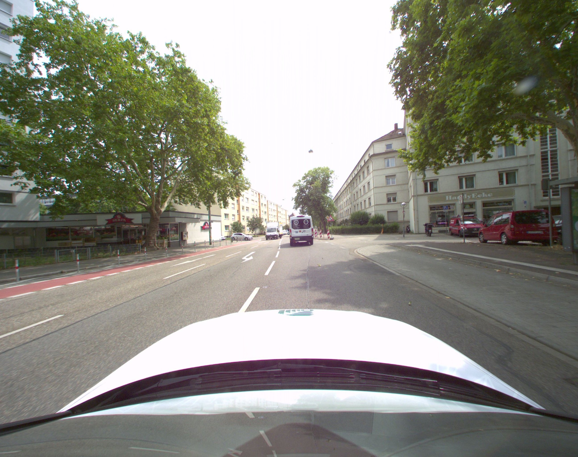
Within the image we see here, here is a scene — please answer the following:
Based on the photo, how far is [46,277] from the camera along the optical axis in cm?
975

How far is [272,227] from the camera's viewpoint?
128 feet

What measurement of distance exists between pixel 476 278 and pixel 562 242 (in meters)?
3.24

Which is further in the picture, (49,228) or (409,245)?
(49,228)

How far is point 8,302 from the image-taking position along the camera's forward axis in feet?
17.8

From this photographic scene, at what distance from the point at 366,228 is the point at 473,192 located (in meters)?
12.7

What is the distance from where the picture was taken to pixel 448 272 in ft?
22.1

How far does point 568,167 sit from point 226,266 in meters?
33.3

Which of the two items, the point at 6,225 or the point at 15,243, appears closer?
the point at 6,225

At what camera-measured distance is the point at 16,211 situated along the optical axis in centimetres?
2183

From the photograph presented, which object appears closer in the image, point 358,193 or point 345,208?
point 358,193

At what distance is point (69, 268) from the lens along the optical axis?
11.6 m

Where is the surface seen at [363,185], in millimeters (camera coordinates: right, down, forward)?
(14918, -8772, 45706)

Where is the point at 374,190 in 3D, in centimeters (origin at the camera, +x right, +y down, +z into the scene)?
(1431, -638, 3792)

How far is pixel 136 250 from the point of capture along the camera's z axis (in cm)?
1942

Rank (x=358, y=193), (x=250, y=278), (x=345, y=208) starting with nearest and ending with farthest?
(x=250, y=278)
(x=358, y=193)
(x=345, y=208)

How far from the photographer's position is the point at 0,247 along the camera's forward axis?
20839 mm

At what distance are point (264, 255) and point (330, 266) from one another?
509 centimetres

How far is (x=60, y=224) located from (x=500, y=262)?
34.1 meters

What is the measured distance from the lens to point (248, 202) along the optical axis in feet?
213

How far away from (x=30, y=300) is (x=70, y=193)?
73.3 feet

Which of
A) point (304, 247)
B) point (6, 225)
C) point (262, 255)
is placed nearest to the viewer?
point (262, 255)

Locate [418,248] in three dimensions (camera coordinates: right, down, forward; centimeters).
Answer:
(679, 110, 1166)
